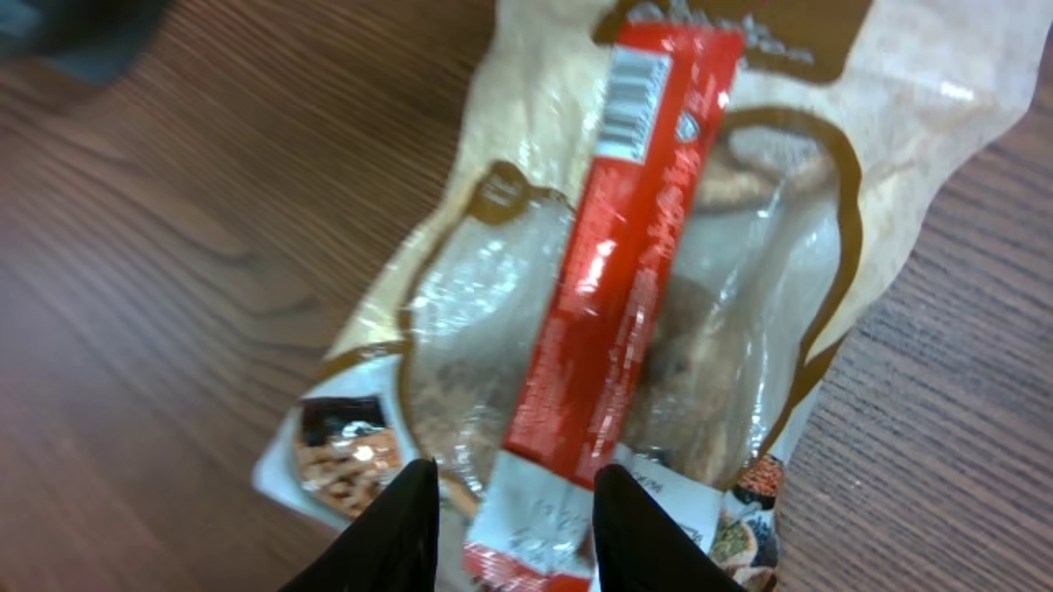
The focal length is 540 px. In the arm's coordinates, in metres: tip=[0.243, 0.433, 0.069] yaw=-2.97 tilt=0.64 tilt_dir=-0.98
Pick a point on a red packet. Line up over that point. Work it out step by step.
Red packet: pixel (528, 553)
Spot straight below the gripper: (571, 454)
Offset right in the picture ~ -0.012 m
Offset up in the picture ~ -0.025 m
Picture right, in the arm's axes = (cos(yaw), sin(yaw)) = (cos(-2.97), sin(-2.97)) = (-0.985, -0.171)
Picture up, in the arm's axes = (-sin(yaw), cos(yaw)) = (0.171, -0.985)
Move = offset right * picture right + offset up * picture up = -0.012 * (-0.985, -0.171) + (-0.025) * (0.171, -0.985) = (0.008, 0.027) m
New position = tip + move = (0.243, 0.433) + (0.008, 0.027) = (0.251, 0.460) m
Distance to move = sqrt(0.008**2 + 0.027**2) = 0.028 m
Lined up before the move (within 0.02 m)? 0.028 >= 0.02, so no
